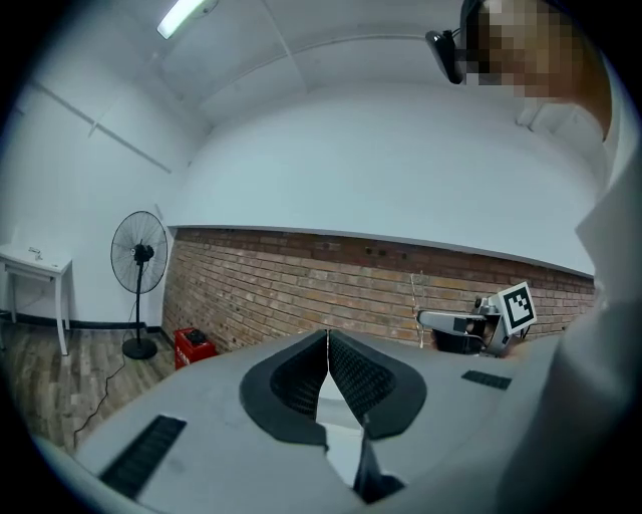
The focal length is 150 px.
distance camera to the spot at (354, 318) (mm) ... 748
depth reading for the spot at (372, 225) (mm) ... 682
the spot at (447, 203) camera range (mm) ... 593
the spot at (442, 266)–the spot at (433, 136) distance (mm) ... 808
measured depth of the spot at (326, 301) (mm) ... 808
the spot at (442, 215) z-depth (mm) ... 593
